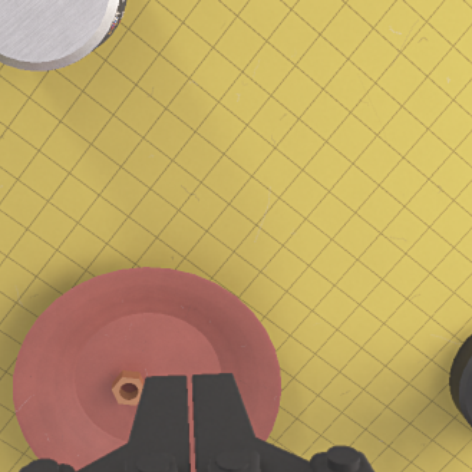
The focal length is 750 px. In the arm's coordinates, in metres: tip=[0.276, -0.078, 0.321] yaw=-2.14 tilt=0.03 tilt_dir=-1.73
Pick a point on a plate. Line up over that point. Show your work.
Plate: at (139, 340)
Where the gripper would land: (163, 127)
Error right in the image ≈ -0.021 m
Error up in the image ≈ -0.136 m
Image right, in the arm's axes = (cos(yaw), sin(yaw)) = (cos(-2.14), sin(-2.14)) = (-0.539, -0.842)
Image up, in the arm's axes = (-sin(yaw), cos(yaw)) = (0.842, -0.539)
Move = error right × image right + error up × image up = -0.021 × (-0.539, -0.842) + (-0.136) × (0.842, -0.539) = (-0.103, 0.091) m
New position = tip + move = (0.276, -0.078) + (-0.103, 0.091) = (0.173, 0.013) m
Length of the move = √((-0.103)² + 0.091²) = 0.137 m
Lined up to begin with (within 0.02 m)? 0.137 ≥ 0.02, so no
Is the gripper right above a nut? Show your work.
Nut: at (128, 396)
Where the gripper would land: (163, 127)
Error right in the image ≈ -0.031 m
Error up in the image ≈ -0.173 m
Image right, in the arm's axes = (cos(yaw), sin(yaw)) = (cos(-2.14), sin(-2.14)) = (-0.539, -0.842)
Image up, in the arm's axes = (-sin(yaw), cos(yaw)) = (0.842, -0.539)
Move = error right × image right + error up × image up = -0.031 × (-0.539, -0.842) + (-0.173) × (0.842, -0.539) = (-0.129, 0.119) m
New position = tip + move = (0.276, -0.078) + (-0.129, 0.119) = (0.147, 0.041) m
Length of the move = √((-0.129)² + 0.119²) = 0.176 m
Lined up (within 0.02 m)? 0.176 ≥ 0.02, so no
